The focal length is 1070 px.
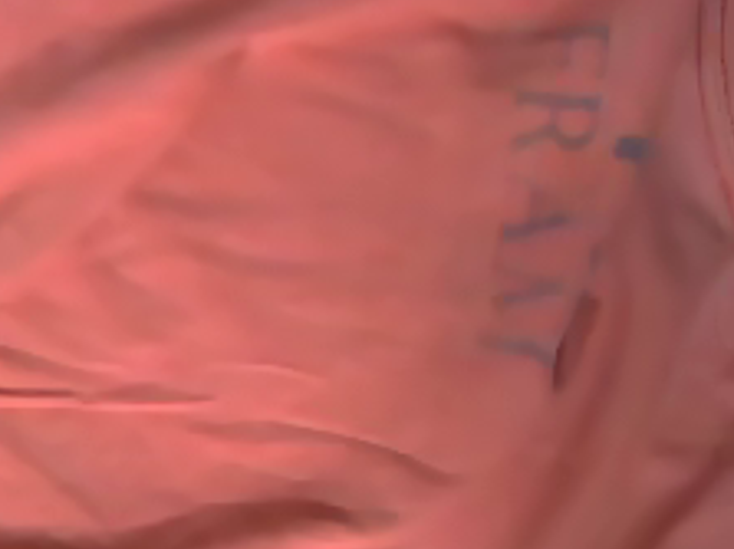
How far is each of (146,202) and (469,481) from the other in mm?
129

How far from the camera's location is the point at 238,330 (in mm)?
324

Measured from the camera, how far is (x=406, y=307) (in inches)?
12.58

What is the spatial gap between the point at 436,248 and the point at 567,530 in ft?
0.31

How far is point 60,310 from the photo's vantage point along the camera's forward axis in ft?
1.07

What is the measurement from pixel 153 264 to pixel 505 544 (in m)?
0.14

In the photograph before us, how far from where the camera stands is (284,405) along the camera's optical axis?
12.85 inches

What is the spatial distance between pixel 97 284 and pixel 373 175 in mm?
91

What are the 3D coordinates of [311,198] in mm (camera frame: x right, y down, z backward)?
(-17, -22, -317)

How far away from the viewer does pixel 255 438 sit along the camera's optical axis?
0.33 meters

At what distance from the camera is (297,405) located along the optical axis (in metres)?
0.33

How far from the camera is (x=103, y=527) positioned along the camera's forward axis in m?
0.34

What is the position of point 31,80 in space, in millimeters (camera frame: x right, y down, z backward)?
(-101, -58, -319)

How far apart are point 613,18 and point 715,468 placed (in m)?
0.13

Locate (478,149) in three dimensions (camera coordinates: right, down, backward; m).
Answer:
(0.031, -0.035, -0.312)

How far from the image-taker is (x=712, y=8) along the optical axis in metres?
0.30

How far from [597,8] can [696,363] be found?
4.10 inches

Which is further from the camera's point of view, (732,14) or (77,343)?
(77,343)

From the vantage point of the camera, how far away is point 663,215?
310 millimetres
